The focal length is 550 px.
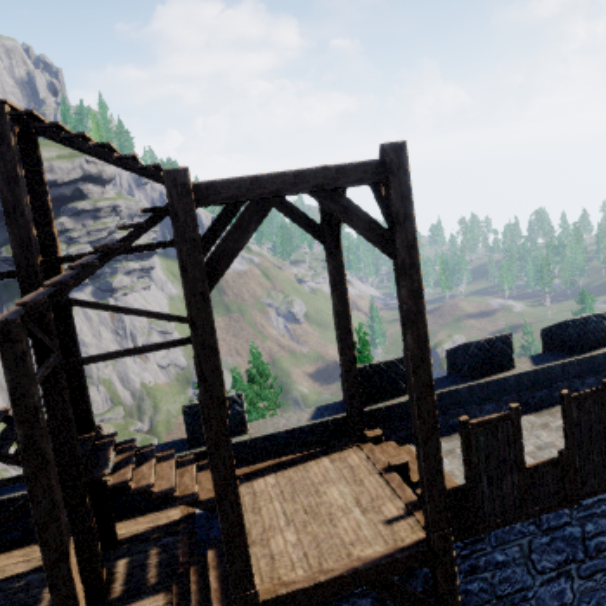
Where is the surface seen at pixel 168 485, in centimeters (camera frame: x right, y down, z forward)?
(-227, 308, 989)

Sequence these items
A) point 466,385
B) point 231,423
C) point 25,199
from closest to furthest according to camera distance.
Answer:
point 25,199
point 231,423
point 466,385

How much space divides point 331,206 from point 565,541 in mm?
8044

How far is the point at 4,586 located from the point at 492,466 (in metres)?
9.01

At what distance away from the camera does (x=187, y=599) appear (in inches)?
367

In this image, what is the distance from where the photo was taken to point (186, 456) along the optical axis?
11450 millimetres

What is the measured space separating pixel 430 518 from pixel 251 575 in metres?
2.70

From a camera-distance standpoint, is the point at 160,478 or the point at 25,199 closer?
the point at 25,199

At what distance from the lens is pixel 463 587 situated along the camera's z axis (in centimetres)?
1026

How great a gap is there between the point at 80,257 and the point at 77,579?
4.58 m

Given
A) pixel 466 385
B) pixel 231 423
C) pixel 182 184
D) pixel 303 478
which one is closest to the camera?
pixel 182 184

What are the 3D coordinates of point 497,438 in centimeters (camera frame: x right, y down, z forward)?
(349, 237, 990)

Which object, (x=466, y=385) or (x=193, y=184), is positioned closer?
(x=193, y=184)

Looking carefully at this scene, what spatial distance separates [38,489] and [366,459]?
626 cm

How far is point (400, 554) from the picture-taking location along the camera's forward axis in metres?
8.50

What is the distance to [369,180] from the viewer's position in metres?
7.47

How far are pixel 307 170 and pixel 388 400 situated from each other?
769cm

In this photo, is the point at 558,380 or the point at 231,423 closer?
the point at 231,423

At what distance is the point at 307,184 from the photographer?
729 centimetres

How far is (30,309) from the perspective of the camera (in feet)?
23.7

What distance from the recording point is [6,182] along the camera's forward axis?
8.36 metres

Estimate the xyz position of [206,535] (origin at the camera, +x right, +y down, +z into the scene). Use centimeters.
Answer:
(-182, 443, 1117)

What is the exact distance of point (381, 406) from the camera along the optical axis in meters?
13.2
